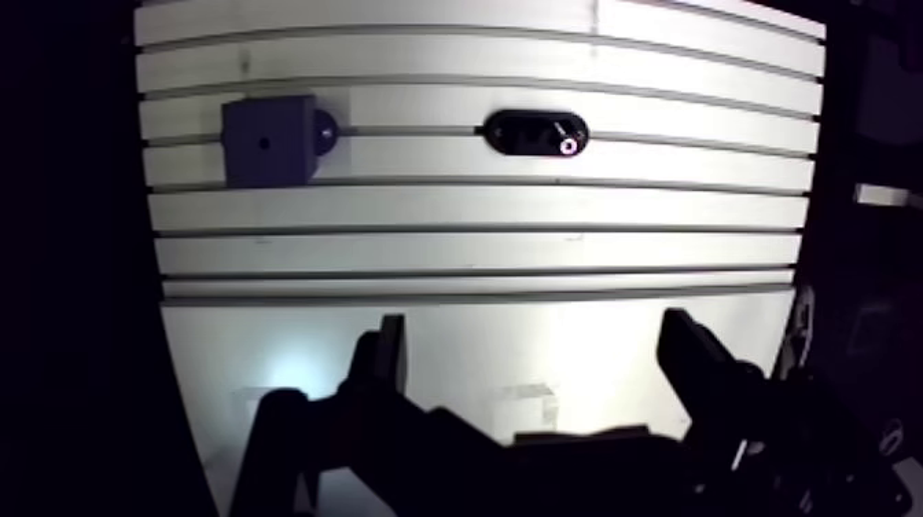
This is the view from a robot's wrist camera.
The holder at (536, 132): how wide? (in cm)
4.5
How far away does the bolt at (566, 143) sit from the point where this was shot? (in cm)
50.1
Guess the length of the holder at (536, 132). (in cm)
11.4
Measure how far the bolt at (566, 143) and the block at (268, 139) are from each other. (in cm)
28.1
